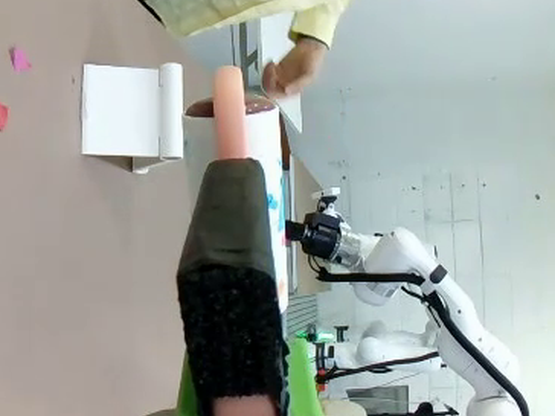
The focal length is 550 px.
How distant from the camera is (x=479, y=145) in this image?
3844 mm

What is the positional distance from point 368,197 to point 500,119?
1.16 m

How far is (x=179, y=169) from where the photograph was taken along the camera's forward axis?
0.83 meters

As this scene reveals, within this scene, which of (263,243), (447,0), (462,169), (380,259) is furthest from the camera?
(462,169)

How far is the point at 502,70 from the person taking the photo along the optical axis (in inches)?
139.27

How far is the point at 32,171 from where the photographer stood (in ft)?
1.56

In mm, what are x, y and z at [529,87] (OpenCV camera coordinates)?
(1867, -900, 3728)

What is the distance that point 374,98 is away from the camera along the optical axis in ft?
13.55

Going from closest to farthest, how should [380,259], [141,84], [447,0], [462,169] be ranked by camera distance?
[141,84] < [380,259] < [447,0] < [462,169]

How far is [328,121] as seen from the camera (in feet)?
13.90

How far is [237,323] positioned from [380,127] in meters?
4.14

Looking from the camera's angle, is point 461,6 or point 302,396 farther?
point 461,6

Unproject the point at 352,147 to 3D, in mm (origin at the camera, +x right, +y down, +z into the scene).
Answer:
(578, -468, 4161)

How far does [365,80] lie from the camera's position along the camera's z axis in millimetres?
4001

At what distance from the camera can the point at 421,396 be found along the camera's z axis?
2.93 m

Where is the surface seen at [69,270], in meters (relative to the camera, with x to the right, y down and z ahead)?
(-0.210, 0.062, 0.526)

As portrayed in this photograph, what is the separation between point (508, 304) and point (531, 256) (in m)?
0.37

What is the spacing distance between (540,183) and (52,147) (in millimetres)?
3798

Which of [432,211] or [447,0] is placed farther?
[432,211]

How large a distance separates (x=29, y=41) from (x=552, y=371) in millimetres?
3962

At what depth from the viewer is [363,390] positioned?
3.01m

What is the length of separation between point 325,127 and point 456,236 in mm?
1302

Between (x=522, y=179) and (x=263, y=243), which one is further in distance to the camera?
(x=522, y=179)
